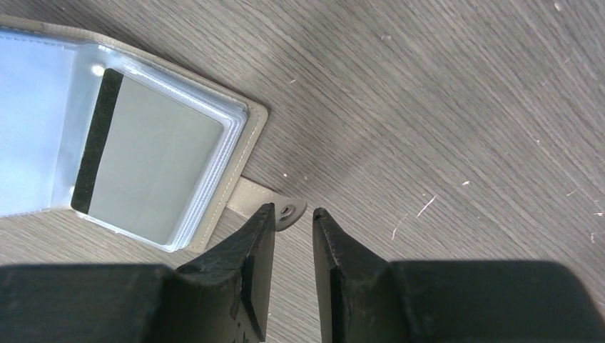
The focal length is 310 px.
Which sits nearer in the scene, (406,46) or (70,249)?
(406,46)

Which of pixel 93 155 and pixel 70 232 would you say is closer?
pixel 93 155

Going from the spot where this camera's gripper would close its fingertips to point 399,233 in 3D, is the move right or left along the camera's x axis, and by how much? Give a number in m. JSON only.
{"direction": "right", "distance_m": 0.065}

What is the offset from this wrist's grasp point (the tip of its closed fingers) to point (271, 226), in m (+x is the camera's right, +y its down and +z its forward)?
(-0.008, 0.003, -0.022)

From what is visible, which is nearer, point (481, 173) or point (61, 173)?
point (61, 173)

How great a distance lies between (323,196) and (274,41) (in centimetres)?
8.6

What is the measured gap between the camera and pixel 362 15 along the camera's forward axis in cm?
13.9

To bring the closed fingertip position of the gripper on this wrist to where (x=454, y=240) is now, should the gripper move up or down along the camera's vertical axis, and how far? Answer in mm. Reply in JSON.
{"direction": "down", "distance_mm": 23}

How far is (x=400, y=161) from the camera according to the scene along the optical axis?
0.555 feet

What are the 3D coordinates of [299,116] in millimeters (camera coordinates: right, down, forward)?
(0, -30, 159)

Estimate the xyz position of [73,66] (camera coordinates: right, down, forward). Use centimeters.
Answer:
(-9.2, -4.5, 12.4)

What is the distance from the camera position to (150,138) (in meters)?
0.15

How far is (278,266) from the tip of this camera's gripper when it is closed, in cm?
6.8

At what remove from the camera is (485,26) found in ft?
0.46

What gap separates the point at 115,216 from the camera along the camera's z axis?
170 mm

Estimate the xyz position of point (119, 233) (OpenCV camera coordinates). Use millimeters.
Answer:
(-112, 36, 192)

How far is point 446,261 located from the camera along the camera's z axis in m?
0.04

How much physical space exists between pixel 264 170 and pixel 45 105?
10.1 cm

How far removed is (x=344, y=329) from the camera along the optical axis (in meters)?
0.06

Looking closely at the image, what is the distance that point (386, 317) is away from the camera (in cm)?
3.9

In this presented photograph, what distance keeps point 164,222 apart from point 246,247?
99mm

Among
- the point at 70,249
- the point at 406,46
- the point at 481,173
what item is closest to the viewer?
the point at 406,46

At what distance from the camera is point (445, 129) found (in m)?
0.16

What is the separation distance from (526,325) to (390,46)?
138 mm

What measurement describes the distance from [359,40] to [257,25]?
48 millimetres

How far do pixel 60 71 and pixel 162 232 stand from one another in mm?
92

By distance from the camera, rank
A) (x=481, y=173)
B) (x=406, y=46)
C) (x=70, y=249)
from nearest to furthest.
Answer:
(x=406, y=46) < (x=481, y=173) < (x=70, y=249)
